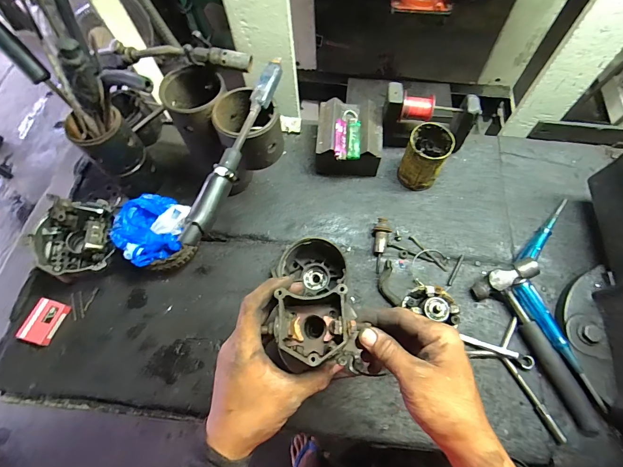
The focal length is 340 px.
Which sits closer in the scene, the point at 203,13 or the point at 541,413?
the point at 541,413

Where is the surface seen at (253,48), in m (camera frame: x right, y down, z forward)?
(-0.127, -0.408, 0.727)

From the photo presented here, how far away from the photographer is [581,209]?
648mm

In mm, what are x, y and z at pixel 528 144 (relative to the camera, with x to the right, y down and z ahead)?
(465, -193, 691)

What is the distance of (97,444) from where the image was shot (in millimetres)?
1262

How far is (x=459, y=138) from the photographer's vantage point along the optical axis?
0.62 m

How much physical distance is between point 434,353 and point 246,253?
16.11 inches

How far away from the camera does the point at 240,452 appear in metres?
0.31

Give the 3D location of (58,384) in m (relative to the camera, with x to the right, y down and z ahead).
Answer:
(-0.394, 0.234, 0.566)

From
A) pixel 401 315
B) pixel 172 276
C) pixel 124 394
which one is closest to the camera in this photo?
pixel 401 315

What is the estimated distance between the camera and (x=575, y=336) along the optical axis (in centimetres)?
51.0

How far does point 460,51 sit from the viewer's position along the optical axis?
1842 millimetres

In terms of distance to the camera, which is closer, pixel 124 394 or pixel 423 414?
pixel 423 414

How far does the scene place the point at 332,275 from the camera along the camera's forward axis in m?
0.43

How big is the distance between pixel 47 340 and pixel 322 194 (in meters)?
0.52

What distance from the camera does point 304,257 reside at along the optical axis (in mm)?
438

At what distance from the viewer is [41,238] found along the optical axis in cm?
57.2

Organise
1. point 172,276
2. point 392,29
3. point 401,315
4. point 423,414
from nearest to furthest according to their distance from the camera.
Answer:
1. point 423,414
2. point 401,315
3. point 172,276
4. point 392,29

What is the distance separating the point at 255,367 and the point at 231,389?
1.07 inches

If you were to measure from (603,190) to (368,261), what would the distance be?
42.4 cm

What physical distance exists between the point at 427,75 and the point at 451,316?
2.00 meters

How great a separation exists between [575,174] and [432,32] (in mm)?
1627

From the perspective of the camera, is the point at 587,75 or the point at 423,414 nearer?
the point at 423,414
